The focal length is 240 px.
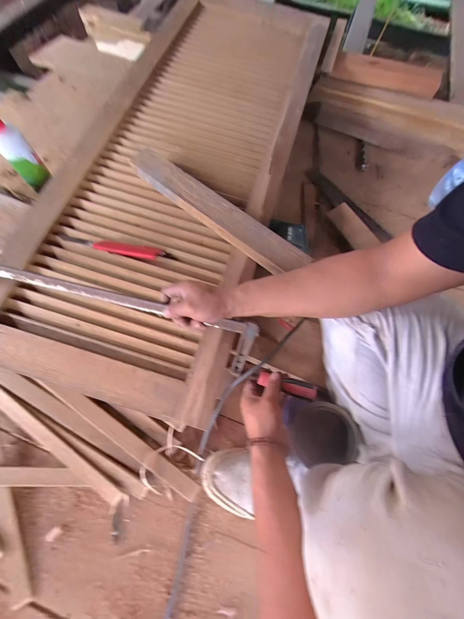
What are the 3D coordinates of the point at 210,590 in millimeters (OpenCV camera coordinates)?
(-39, 493, 421)

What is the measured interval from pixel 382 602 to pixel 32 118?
1301 mm

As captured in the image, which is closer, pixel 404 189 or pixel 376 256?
pixel 376 256

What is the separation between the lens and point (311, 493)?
0.930ft

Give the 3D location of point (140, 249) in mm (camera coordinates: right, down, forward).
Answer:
(-192, -125, 503)

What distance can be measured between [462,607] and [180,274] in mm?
491

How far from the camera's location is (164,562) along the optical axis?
0.43 metres

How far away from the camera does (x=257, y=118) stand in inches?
25.79

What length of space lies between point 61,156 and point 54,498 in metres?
0.92

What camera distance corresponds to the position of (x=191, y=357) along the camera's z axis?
0.45m

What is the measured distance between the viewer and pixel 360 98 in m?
0.83

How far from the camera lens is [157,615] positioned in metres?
0.41

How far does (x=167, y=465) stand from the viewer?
46.0 cm

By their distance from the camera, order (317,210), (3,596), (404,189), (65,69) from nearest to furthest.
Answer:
(3,596) → (317,210) → (404,189) → (65,69)

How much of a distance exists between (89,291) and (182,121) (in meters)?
0.54

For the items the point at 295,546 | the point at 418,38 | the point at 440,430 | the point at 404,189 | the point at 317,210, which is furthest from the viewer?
the point at 418,38

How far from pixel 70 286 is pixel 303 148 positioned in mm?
844

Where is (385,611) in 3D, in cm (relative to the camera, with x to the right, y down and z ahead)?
(7.0, 13.9, 11.0)

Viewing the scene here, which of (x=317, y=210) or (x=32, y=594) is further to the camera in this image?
(x=317, y=210)

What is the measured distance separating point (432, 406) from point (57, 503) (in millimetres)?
656

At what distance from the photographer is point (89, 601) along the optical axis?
0.41 m

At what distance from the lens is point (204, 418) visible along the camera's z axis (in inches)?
16.37

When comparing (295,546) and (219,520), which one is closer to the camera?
(295,546)
